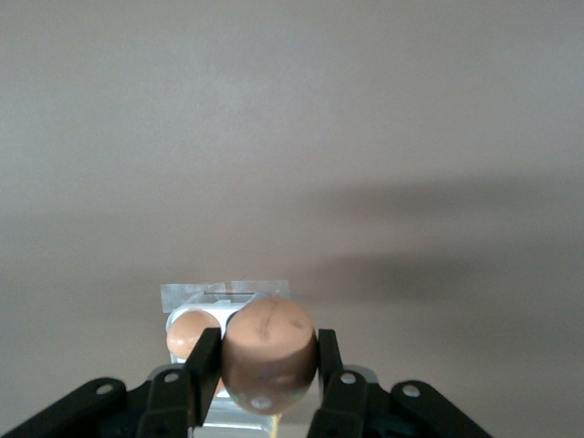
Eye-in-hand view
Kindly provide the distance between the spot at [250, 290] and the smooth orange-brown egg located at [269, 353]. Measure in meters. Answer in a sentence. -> The real-world distance between the spot at [250, 290] and the smooth orange-brown egg located at [269, 353] is approximately 0.200 m.
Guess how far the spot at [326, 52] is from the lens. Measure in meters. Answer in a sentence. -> From the viewpoint of this photo, the spot at [326, 52] is 0.285 m away.
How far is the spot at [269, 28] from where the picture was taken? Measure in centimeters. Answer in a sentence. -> From the viewpoint of this photo, the spot at [269, 28] is 28.6 cm away.
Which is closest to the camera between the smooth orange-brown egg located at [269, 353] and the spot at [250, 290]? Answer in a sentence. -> Measured from the camera, the closer of the smooth orange-brown egg located at [269, 353] and the spot at [250, 290] is the smooth orange-brown egg located at [269, 353].
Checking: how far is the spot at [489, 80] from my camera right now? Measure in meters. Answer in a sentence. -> In camera coordinates, the spot at [489, 80] has a depth of 0.275 m.
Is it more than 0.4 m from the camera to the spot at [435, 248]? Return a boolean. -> False
